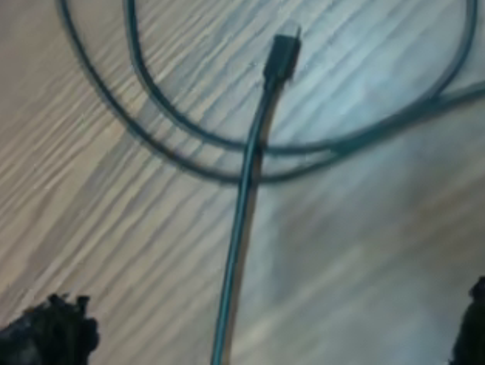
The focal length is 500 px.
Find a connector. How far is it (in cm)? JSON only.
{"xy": [283, 59], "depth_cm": 22.6}
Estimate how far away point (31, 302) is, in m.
0.265
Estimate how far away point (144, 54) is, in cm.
24.8
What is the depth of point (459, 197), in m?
0.216
